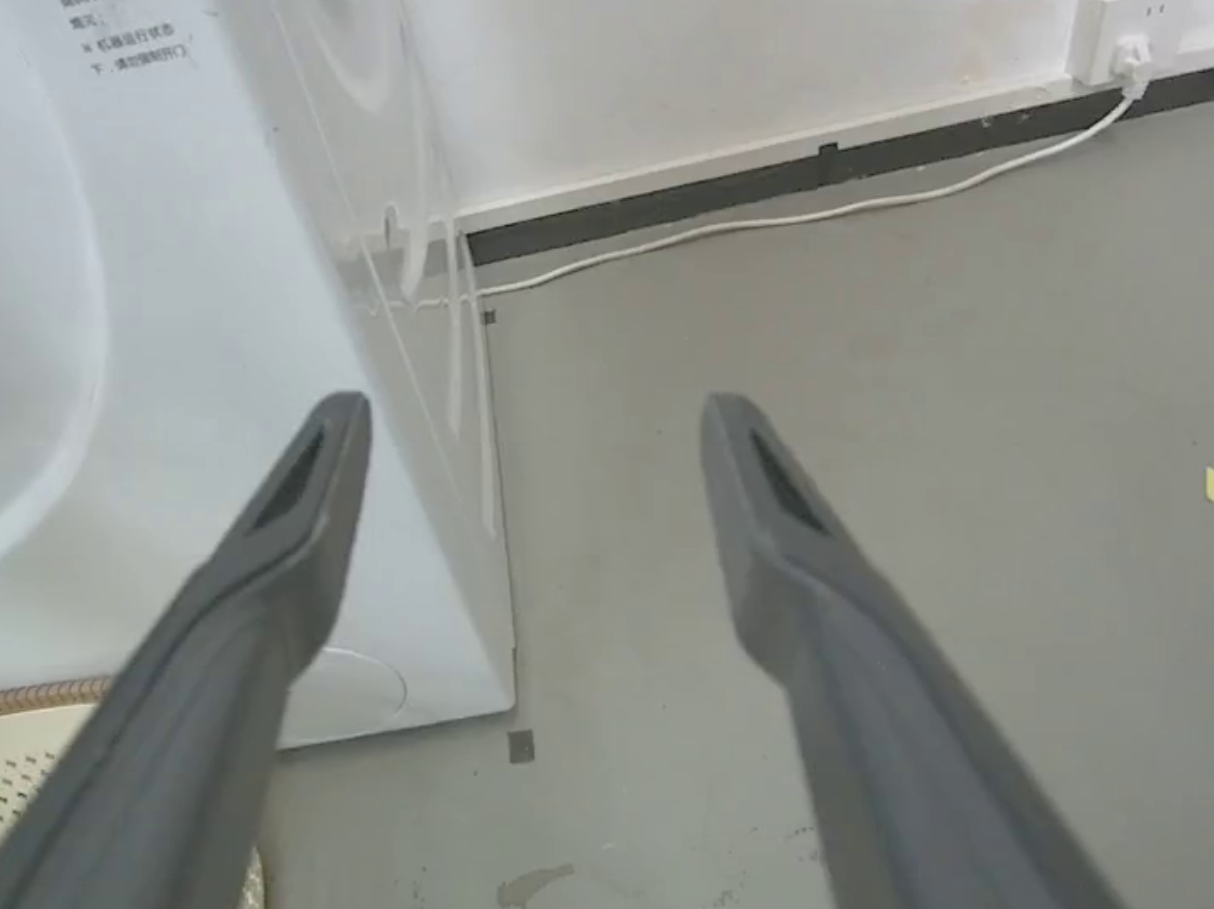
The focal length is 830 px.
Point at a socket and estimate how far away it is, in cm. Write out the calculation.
Pixel: (1134, 5)
Edges: (1073, 28), (1184, 28)
Size in pixels = 1184 - 1073 = 111 px
Physical size: about 10.3 cm
Depth = focal length * physical size / size in pixels = 830 * 10.3 / 111 = 77.0 cm
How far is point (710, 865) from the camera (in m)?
0.460
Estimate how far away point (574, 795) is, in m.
0.502
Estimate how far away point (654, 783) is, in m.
0.498
